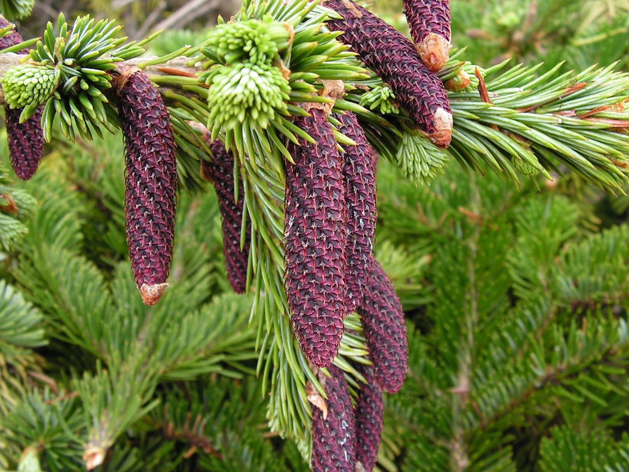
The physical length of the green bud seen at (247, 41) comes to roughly 2.1 cm.
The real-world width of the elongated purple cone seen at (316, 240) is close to 1.6 cm.
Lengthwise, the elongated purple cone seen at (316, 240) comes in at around 6.5 cm.
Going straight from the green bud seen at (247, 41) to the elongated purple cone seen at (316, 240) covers 5.1 cm.
